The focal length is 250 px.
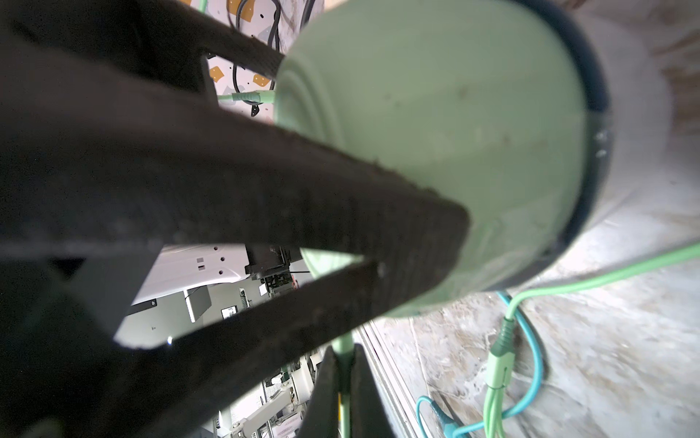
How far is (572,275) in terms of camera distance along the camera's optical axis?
11.2cm

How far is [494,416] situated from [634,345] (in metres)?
0.101

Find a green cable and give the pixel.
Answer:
[605, 277]

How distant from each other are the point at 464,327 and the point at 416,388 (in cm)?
13.0

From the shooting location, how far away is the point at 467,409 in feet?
0.649

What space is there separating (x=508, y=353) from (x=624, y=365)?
0.049m

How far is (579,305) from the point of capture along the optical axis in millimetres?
112

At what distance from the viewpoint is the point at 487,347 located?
16.6 centimetres

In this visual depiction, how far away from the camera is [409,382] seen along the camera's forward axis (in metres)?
0.282

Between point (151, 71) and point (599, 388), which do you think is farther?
point (599, 388)

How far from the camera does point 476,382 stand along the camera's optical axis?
0.183 meters

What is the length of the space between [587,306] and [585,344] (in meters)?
0.018

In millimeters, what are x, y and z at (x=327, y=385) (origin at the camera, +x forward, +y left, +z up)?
(73, 5, -46)

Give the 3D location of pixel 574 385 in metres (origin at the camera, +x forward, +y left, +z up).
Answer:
(0.122, -0.114, -0.078)

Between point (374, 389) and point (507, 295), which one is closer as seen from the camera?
point (374, 389)

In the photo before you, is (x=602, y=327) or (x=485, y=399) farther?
(x=485, y=399)

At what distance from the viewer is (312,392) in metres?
0.070

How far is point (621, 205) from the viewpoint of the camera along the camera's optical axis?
0.092 m
